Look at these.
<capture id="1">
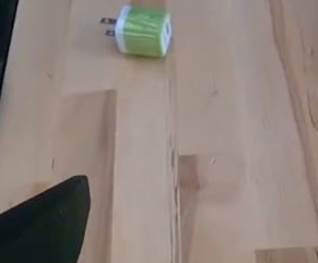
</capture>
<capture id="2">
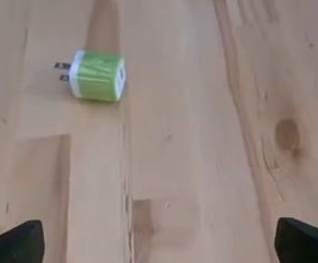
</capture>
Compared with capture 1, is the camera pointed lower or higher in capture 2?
higher
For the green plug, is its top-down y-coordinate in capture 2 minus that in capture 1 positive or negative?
positive
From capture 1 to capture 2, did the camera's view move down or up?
up
